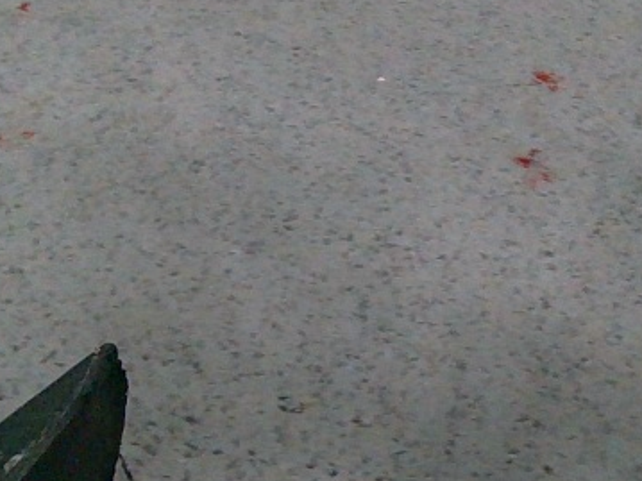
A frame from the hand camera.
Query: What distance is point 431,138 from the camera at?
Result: roughly 28.1 cm
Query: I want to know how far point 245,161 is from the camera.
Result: roughly 28.3 cm
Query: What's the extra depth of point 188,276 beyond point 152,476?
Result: roughly 3.9 cm
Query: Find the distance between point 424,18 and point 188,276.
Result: roughly 16.4 cm
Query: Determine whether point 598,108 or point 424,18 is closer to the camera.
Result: point 598,108
